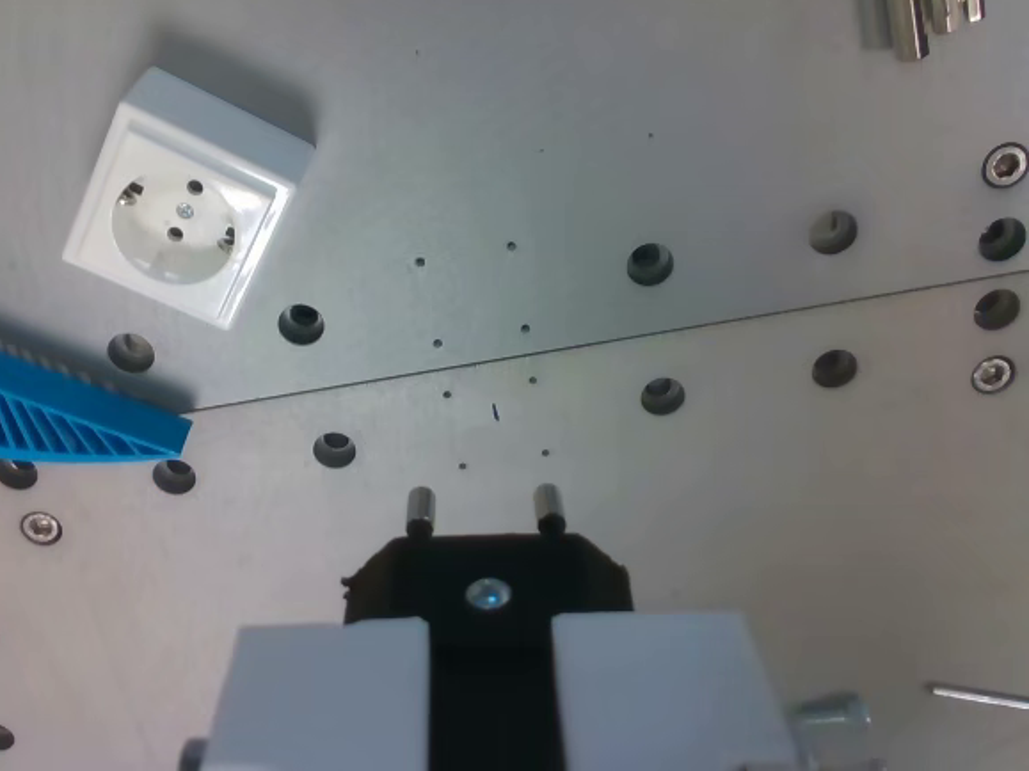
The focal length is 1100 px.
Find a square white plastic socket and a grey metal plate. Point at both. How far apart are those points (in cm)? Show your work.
Square white plastic socket: pixel (194, 183), depth: about 37.0 cm
Grey metal plate: pixel (569, 87), depth: about 39.0 cm
Offset in the image plane: about 13.2 cm
Depth offset = 39.0 - 37.0 = 2.0 cm
Distance = sqrt(offset in the image plane^2 + depth offset^2) = sqrt(13.2^2 + 2.0^2) = 13.4 cm
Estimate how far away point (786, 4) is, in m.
0.379
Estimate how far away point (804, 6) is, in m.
0.379
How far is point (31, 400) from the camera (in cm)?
40.8
